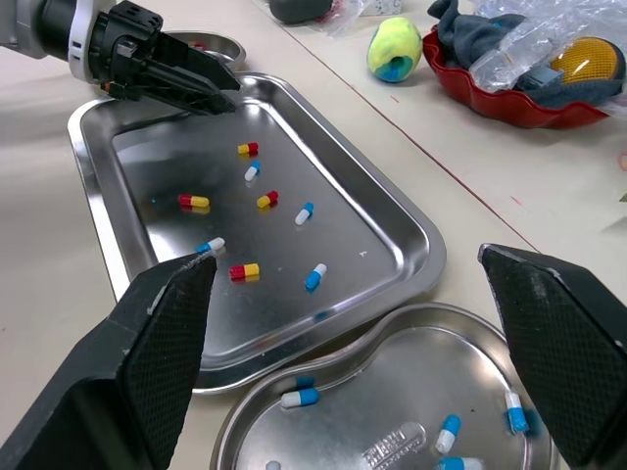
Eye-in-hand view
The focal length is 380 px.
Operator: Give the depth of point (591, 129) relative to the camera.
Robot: ~41.9 cm.
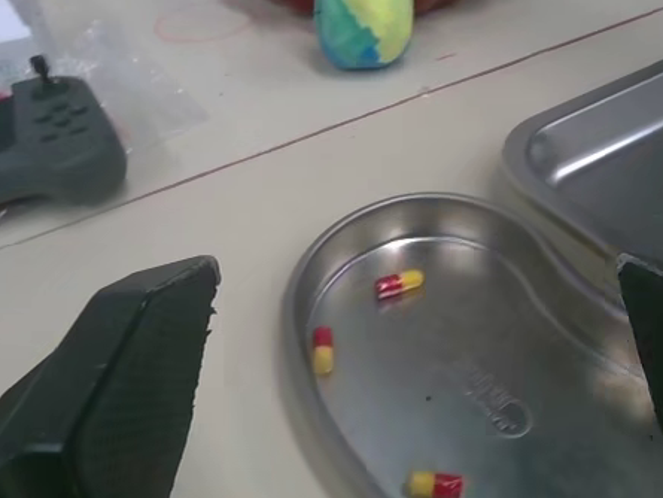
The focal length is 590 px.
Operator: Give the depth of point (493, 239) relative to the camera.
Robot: ~25.0 cm.
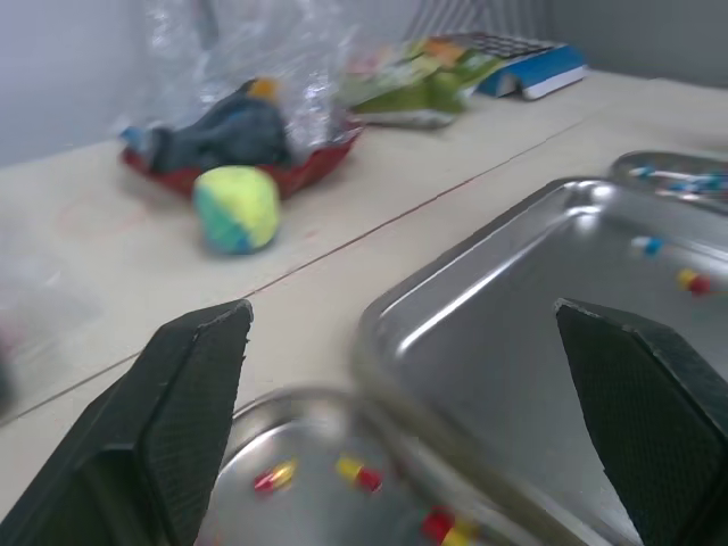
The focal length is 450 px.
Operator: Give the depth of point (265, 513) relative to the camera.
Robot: ~19.8 cm.
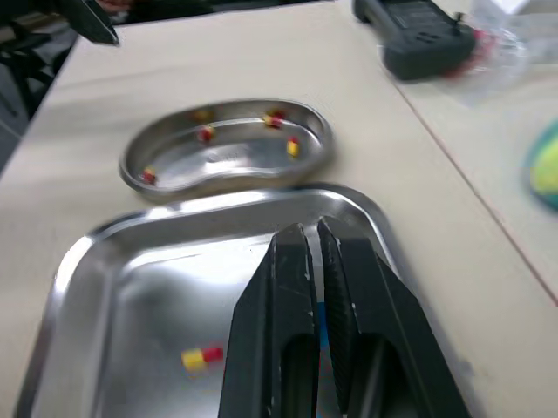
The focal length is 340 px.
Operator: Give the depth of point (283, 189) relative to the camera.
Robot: ~24.7 cm.
